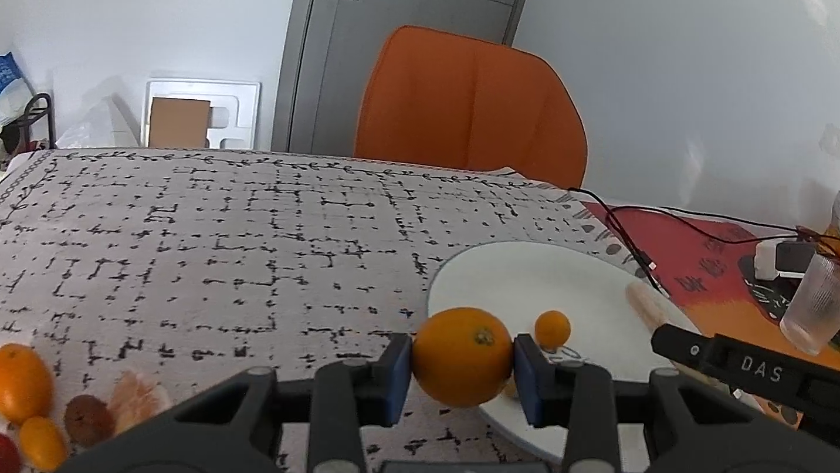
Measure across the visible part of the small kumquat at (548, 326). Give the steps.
Real span ≈ 2.6 cm
Opposite edges: (538, 316), (565, 343)
Apparent span = √((565 − 538)² + (343 − 316)²) = 38 px
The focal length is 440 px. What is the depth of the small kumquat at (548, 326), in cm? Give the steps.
Distance from the camera = focal length × real span / apparent span = 440 × 2.6 / 38 = 30.1 cm
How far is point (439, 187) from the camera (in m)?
0.483
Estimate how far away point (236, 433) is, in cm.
6.4
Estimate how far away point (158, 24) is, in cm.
115.4
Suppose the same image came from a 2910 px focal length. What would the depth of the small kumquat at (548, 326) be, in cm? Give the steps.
Distance from the camera = focal length × real span / apparent span = 2910 × 2.6 / 38 = 199.1 cm
